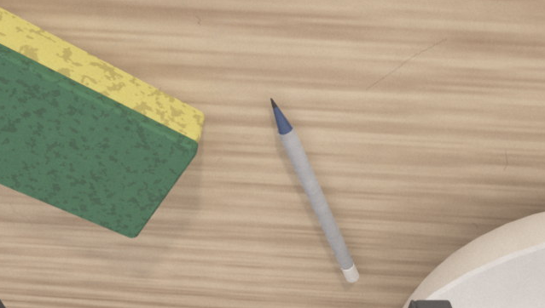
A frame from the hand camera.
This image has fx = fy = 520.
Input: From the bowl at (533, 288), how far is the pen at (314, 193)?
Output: Around 13.4 cm
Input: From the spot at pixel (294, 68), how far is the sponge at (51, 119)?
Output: Around 9.1 cm
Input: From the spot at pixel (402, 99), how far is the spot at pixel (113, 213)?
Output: Around 12.7 cm
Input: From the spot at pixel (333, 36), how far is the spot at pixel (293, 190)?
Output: Around 7.8 cm
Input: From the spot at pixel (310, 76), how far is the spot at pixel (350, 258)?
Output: Around 10.4 cm
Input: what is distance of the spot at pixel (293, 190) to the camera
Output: Around 23.8 cm
